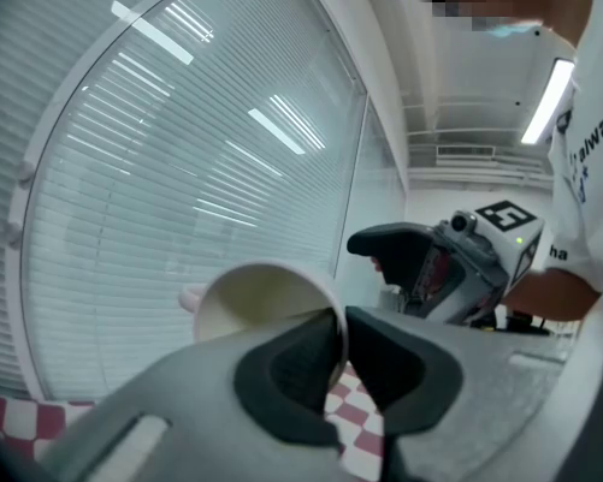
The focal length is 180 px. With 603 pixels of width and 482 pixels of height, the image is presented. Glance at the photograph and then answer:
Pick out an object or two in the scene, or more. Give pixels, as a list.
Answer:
- cup [258, 299]

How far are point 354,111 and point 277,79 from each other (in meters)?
0.724

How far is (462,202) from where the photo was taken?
8.177 ft

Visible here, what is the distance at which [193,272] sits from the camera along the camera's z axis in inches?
17.58

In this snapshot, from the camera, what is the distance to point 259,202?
0.578 m

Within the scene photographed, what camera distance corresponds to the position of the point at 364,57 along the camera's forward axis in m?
0.951

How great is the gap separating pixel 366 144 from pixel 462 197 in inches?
110.54

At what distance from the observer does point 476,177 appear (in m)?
2.134

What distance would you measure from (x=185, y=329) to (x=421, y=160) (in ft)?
12.514

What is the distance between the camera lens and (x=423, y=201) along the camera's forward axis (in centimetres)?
288.1

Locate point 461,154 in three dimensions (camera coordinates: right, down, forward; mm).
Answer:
(2637, -1415, 2095)

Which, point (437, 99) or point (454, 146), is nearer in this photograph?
point (437, 99)

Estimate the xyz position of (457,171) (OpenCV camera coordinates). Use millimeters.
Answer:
(2609, -1141, 2222)

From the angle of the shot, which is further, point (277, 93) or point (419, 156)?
point (419, 156)

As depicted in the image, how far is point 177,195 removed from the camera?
389 mm

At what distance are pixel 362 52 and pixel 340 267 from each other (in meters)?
1.670

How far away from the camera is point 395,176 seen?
2.079 meters
